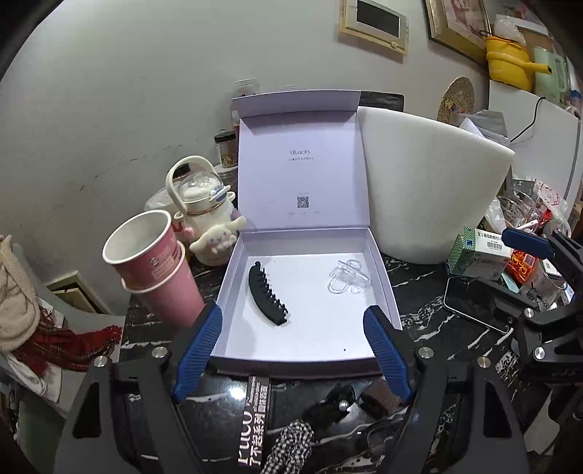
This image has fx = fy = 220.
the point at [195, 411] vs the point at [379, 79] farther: The point at [379, 79].
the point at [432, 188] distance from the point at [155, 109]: 61.0 centimeters.
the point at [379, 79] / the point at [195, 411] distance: 82.9 centimeters.
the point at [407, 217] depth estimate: 33.1 centimeters.
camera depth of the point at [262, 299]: 31.3 centimeters.
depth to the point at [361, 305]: 31.1 centimeters.
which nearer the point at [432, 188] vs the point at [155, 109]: The point at [432, 188].
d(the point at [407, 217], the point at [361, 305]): 16.1 centimeters.
